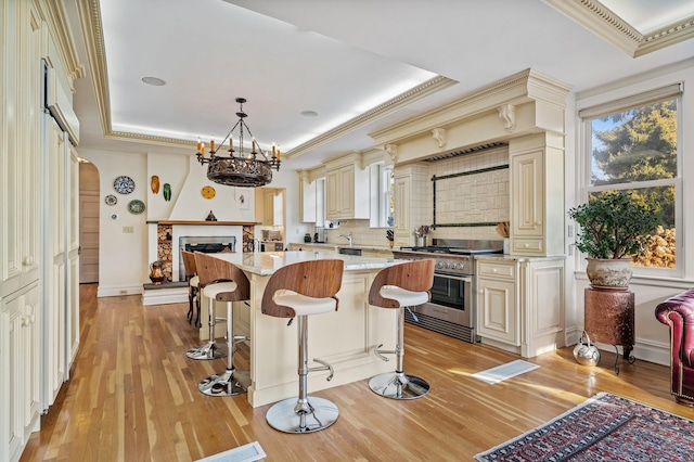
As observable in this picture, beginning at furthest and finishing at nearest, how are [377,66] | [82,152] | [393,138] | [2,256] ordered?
1. [82,152]
2. [393,138]
3. [377,66]
4. [2,256]

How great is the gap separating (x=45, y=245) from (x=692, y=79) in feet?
15.9

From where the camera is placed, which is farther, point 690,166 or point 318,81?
point 318,81

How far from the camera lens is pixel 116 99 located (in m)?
4.60

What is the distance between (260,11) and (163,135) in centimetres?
452

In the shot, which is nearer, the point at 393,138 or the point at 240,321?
the point at 240,321

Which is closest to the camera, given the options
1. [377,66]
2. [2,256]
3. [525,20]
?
[2,256]

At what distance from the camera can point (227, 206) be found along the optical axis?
7.39 meters

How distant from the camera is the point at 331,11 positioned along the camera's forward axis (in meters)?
2.38

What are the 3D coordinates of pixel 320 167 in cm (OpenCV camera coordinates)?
(-54, -129, 779)

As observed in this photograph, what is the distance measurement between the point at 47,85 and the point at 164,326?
10.3 feet

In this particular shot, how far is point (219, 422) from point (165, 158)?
5823 mm

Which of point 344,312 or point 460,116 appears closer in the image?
point 344,312

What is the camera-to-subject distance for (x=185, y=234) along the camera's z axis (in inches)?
276

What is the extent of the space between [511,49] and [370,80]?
148 cm

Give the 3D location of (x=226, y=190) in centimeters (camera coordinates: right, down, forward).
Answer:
(-235, -79, 742)

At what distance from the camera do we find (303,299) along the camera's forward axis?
2357mm

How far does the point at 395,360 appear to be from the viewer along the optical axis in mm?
3133

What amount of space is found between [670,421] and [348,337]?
204cm

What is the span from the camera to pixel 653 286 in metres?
3.36

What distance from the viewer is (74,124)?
3.15m

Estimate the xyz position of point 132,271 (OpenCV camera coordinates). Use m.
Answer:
(-3.85, 0.73, 6.87)

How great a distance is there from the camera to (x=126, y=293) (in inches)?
267
